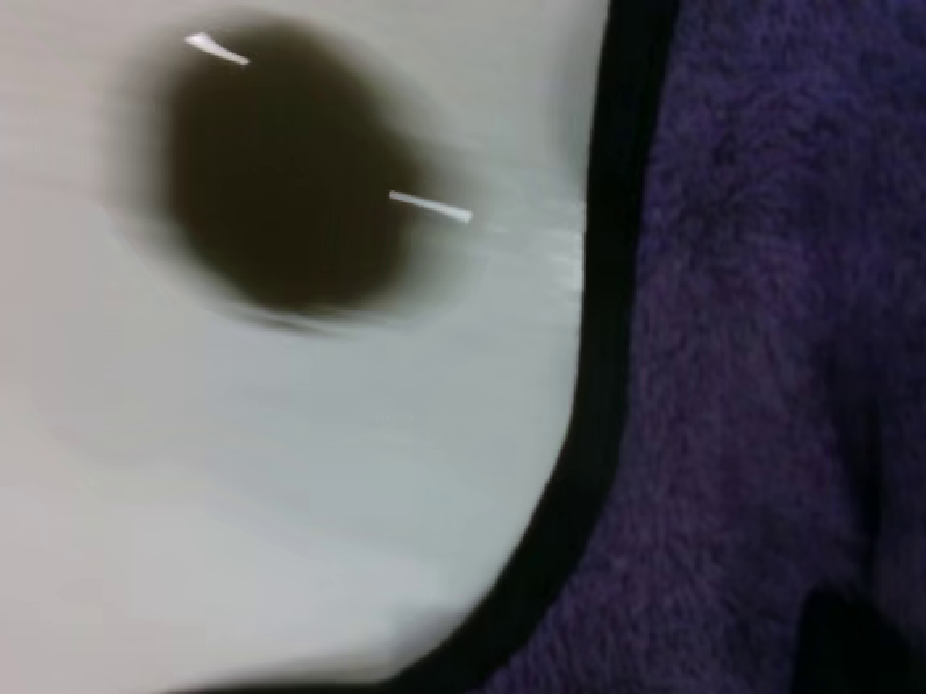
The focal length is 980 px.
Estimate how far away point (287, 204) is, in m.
0.129
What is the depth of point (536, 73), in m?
0.123
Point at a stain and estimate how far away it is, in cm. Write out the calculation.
Location: (284, 160)
Edge pixels: (162, 166), (420, 172)
Span in pixels = √((420 − 162)² + (172 − 166)²) = 258 px
Real span ≈ 3.4 cm
Depth = focal length × real span ÷ span in pixels = 980 × 3.4 ÷ 258 = 12.9 cm
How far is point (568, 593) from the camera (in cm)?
12.9
